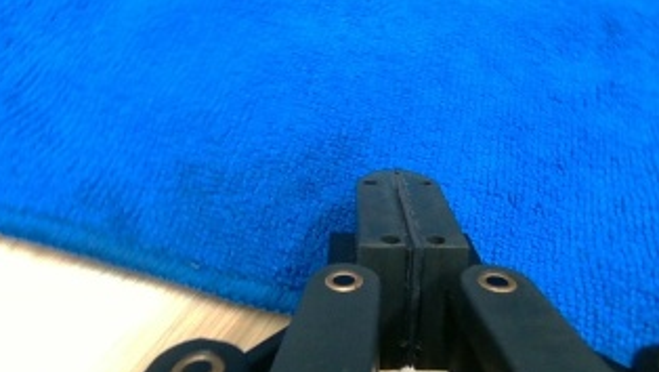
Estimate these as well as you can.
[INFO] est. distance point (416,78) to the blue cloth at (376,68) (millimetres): 16
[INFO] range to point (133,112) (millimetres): 163
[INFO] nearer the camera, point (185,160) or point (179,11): point (185,160)
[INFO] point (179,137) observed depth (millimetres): 156
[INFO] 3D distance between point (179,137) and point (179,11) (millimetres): 64
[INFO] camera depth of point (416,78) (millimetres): 177
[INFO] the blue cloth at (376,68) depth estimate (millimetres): 179
